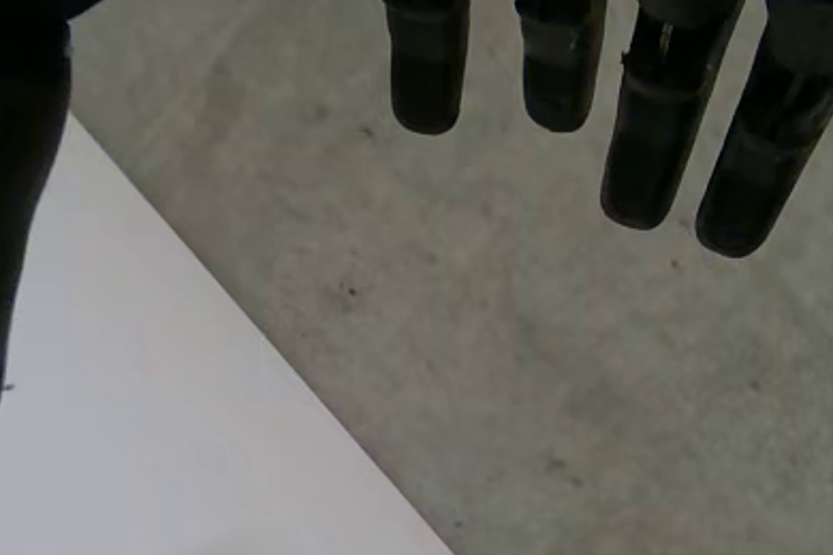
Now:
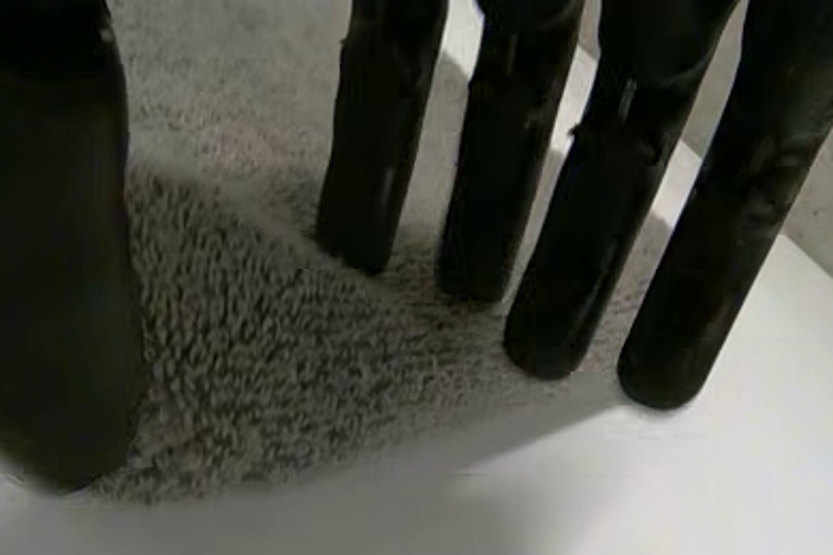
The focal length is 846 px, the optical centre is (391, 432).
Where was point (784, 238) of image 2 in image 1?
[276, 356]
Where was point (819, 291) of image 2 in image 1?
[289, 412]
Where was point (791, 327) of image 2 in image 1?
[224, 455]
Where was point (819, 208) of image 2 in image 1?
[306, 331]
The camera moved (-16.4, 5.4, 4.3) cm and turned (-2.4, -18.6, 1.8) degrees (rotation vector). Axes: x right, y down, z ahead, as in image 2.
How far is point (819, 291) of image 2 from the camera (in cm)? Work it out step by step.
In image 1: (289, 412)
Lens distortion: small
Corrected for the turn = (289, 412) rotated by (2.4, 18.6, -1.8) degrees = (565, 375)
Disparity in x = 565 - 819 = -254 px
Pixels from centre = 565 - 391 = 174 px
Depth = (focal length * move right - pixels from centre * move ahead) / disparity = (846 * (-16.4) - 174 * 4.3) / (-254) = (-13874.4 - 748.2) / (-254) = -14622.6 / (-254) = 57.6 cm
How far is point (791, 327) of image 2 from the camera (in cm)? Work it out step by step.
In image 1: (224, 455)
Lens distortion: small
Corrected for the turn = (224, 455) rotated by (2.4, 18.6, -1.8) degrees = (502, 420)
Disparity in x = 502 - 791 = -289 px
Pixels from centre = 502 - 391 = 111 px
Depth = (focal length * move right - pixels from centre * move ahead) / disparity = (846 * (-16.4) - 111 * 4.3) / (-289) = (-13874.4 - 477.3) / (-289) = -14351.7 / (-289) = 49.7 cm
